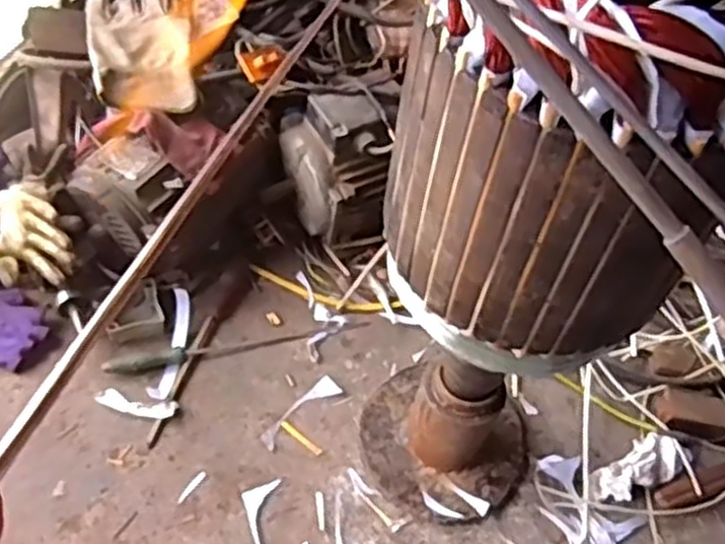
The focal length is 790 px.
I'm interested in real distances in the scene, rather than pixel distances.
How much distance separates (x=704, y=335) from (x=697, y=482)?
0.205m

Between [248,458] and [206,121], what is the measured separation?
0.419 metres

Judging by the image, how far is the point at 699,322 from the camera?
3.503 feet

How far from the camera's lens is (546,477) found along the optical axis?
3.129 feet

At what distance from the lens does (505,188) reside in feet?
1.563

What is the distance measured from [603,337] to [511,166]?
0.631ft

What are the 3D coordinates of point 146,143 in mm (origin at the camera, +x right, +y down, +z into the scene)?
(-260, -155, 950)

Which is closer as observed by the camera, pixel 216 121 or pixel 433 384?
pixel 433 384

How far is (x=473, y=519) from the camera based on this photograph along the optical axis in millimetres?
922

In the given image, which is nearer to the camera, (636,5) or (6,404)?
(636,5)

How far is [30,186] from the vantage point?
952 mm

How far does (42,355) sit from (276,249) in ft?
1.103

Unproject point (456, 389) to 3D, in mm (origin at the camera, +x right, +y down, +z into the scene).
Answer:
(99, 123, 838)

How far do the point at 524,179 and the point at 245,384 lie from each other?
0.620 m

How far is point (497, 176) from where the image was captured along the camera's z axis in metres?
0.474

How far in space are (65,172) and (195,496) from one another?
425mm

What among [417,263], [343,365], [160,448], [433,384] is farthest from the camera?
[343,365]

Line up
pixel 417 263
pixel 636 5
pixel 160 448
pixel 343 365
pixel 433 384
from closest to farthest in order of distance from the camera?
pixel 636 5
pixel 417 263
pixel 433 384
pixel 160 448
pixel 343 365

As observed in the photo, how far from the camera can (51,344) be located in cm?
99.3

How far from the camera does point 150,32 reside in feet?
3.236

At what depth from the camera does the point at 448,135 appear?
1.593 feet

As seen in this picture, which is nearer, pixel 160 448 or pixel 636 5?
pixel 636 5

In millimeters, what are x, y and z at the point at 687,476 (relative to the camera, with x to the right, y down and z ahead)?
(385, 242, 954)
